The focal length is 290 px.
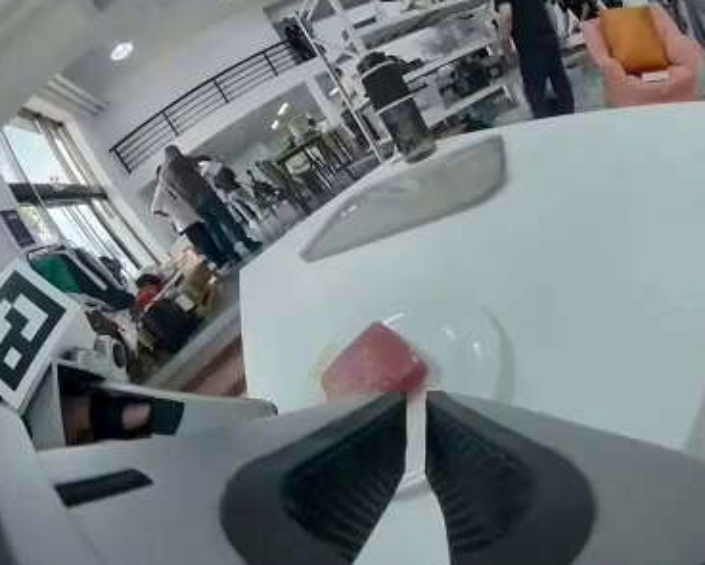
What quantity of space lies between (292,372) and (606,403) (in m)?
0.249

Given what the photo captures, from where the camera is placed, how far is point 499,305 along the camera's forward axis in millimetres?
178

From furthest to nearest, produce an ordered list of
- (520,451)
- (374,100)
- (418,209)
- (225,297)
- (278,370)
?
(225,297) → (374,100) → (418,209) → (278,370) → (520,451)

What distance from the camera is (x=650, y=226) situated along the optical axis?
0.422ft

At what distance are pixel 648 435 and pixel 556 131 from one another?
0.419 m

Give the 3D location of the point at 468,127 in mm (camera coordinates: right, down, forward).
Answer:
(980, -1367, 2167)

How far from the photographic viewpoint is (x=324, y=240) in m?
0.528

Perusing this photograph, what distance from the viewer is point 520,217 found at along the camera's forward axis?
23.1 centimetres

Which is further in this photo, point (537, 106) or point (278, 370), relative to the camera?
point (537, 106)

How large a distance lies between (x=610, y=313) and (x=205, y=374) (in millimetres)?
2633

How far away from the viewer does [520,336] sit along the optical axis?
0.151m

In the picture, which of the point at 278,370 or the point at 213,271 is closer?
the point at 278,370

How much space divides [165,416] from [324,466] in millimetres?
117

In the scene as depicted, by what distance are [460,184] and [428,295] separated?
21.0 centimetres

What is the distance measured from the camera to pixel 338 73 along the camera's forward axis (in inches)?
82.04

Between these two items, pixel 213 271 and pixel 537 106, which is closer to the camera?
pixel 537 106

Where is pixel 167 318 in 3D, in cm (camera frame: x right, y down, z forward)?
(-154.7, 32.0, 231.3)

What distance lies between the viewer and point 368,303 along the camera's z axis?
283 mm

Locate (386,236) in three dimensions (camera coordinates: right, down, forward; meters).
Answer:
(0.044, -0.061, 0.379)

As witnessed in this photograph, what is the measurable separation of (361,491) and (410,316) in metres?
0.156

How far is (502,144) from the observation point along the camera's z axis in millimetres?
388

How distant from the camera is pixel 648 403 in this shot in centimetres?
8.0

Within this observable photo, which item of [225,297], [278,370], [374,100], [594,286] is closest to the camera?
[594,286]
